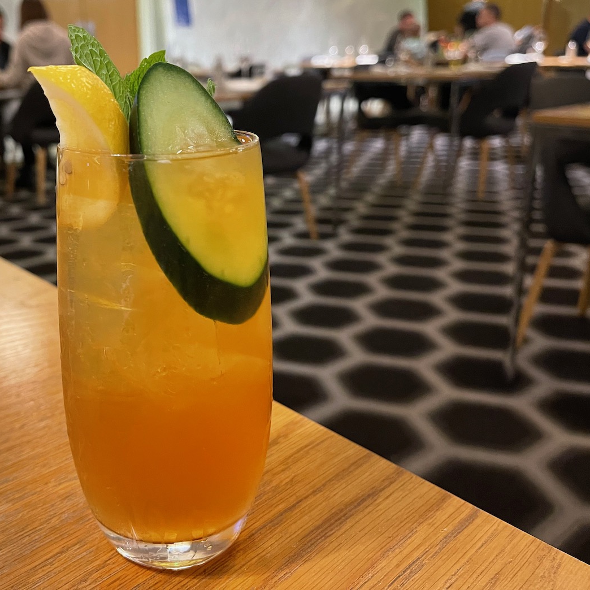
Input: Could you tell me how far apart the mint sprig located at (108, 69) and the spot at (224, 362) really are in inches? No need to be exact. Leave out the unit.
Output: 5
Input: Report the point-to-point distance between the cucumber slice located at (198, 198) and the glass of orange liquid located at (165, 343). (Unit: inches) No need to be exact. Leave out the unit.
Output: 2
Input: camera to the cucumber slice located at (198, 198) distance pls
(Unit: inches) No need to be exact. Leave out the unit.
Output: 13
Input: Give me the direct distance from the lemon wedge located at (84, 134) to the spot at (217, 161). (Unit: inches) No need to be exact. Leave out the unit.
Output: 2
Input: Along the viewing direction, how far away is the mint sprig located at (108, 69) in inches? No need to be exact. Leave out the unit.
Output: 14
